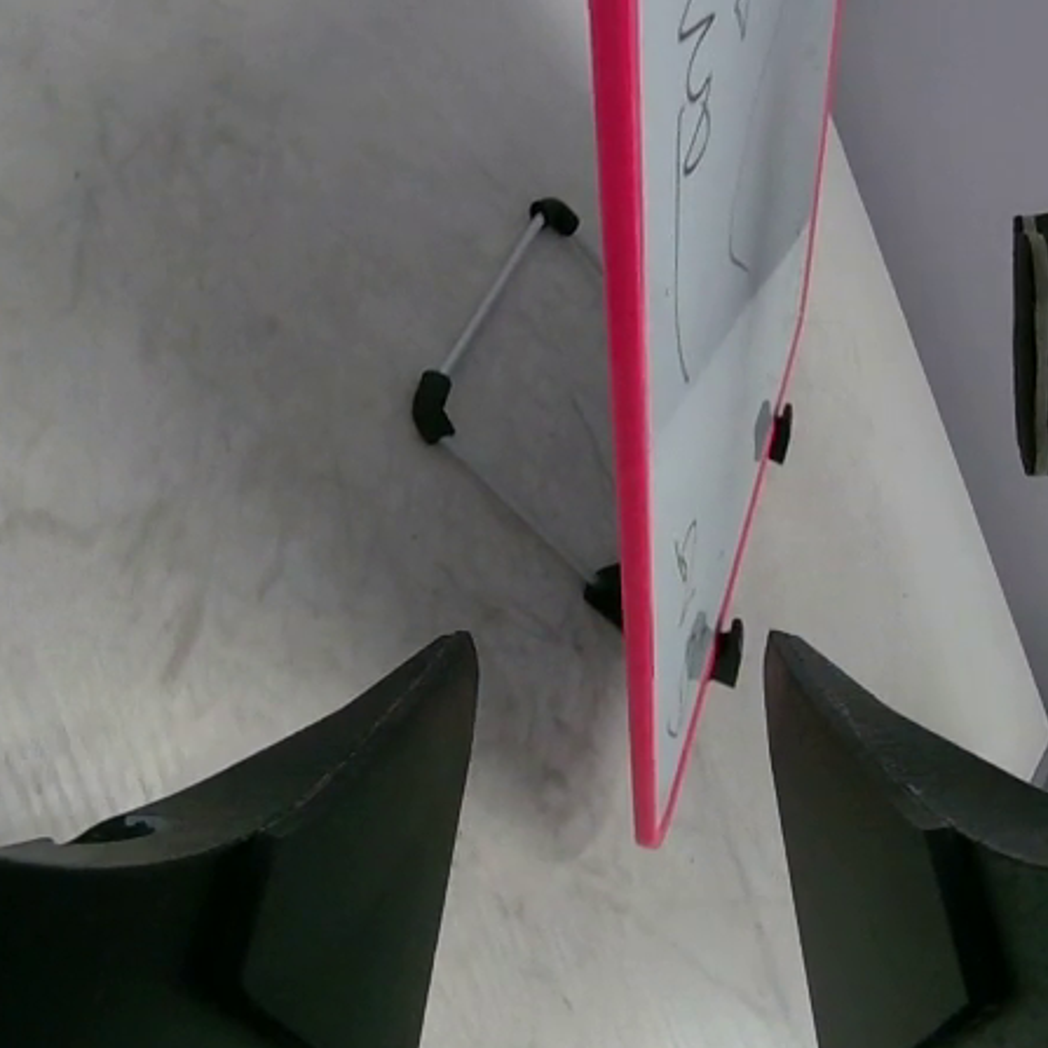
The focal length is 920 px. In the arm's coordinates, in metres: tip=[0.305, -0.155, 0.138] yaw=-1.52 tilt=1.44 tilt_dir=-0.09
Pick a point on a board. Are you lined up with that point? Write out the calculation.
Board: pixel (711, 64)
Spot straight below the gripper: (223, 782)
Error right in the picture ≈ -0.006 m, after correcting for the viewing angle (in raw pixels, the point is right of the landing spot)
Error up in the picture ≈ 0.116 m
Picture right, in the arm's axes = (cos(yaw), sin(yaw)) = (cos(-1.52), sin(-1.52)) = (0.051, -0.999)
Picture up, in the arm's axes = (-sin(yaw), cos(yaw)) = (0.999, 0.051)
Move = error right × picture right + error up × picture up = -0.006 × (0.051, -0.999) + 0.116 × (0.999, 0.051) = (0.116, 0.012) m
Goal = tip + move = (0.305, -0.155) + (0.116, 0.012) = (0.421, -0.143) m
Length of the move = √(0.116² + 0.012²) = 0.117 m
Lined up (within 0.02 m)? 0.117 ≥ 0.02, so no
